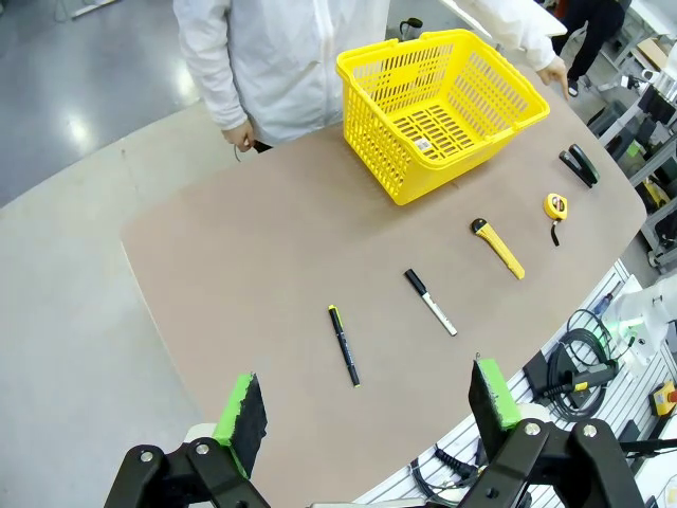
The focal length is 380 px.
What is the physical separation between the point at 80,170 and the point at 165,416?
124.3 cm

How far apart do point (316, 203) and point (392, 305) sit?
0.22m

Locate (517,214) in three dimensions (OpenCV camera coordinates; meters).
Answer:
(0.380, -0.090, 0.736)

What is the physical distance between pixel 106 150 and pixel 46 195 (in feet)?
1.27

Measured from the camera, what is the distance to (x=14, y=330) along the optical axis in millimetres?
1232

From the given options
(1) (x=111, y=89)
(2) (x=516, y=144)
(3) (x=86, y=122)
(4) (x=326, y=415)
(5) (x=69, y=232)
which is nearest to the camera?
(4) (x=326, y=415)

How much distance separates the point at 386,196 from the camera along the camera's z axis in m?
0.70

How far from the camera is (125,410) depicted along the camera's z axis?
122.4 cm

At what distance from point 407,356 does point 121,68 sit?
2335 mm

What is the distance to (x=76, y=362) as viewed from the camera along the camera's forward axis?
1.25 meters

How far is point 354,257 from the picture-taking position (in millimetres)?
644

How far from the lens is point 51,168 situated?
5.127ft

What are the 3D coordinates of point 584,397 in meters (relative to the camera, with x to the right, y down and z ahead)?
(0.596, 0.335, 0.740)

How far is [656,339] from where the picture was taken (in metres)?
0.73

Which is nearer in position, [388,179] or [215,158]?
[388,179]

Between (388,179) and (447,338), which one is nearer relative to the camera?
(447,338)

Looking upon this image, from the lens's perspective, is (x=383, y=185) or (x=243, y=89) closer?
(x=383, y=185)

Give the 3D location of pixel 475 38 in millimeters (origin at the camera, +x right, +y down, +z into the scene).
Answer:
(287, -450, 662)

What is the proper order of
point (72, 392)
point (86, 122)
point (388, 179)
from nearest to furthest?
point (388, 179), point (72, 392), point (86, 122)

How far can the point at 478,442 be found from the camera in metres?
0.69

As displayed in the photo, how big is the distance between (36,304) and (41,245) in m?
0.28

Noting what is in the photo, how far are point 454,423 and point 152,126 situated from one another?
1882 mm

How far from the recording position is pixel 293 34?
24.42 inches
